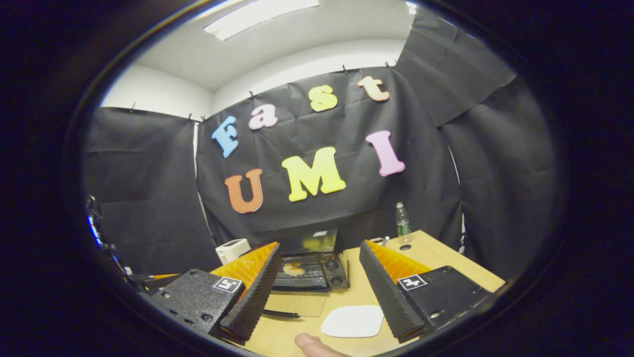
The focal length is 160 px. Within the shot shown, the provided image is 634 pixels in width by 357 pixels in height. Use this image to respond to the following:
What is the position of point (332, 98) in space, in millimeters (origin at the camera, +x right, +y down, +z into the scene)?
(110, -711, 1051)

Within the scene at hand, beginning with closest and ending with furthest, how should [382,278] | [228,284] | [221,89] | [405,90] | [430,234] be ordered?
1. [228,284]
2. [382,278]
3. [430,234]
4. [405,90]
5. [221,89]

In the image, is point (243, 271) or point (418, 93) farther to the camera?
point (418, 93)

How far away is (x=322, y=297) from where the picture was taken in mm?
375

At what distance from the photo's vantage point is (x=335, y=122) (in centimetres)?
101.1

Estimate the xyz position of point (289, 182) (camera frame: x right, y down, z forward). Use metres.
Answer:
(-0.184, 0.005, 1.013)

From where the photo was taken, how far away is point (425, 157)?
83.3cm

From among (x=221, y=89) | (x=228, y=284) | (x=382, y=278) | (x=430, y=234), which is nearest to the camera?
(x=228, y=284)

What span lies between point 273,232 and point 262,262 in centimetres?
93.5

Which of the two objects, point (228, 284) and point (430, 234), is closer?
point (228, 284)

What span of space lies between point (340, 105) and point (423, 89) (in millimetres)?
676

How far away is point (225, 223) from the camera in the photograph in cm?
100.8

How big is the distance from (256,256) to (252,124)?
1.256 metres

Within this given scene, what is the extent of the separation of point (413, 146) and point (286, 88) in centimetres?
114.7

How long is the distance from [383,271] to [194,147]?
1691 mm

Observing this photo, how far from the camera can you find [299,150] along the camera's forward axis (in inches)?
40.74

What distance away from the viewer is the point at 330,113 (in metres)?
1.019

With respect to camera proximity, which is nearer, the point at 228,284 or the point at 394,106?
the point at 228,284

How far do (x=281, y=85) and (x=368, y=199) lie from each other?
1.349m

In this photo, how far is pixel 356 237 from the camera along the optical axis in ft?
2.806

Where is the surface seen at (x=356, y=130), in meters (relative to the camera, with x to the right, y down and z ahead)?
(0.256, -0.382, 0.964)

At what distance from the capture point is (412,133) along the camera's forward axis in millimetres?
881

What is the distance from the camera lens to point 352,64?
1153mm
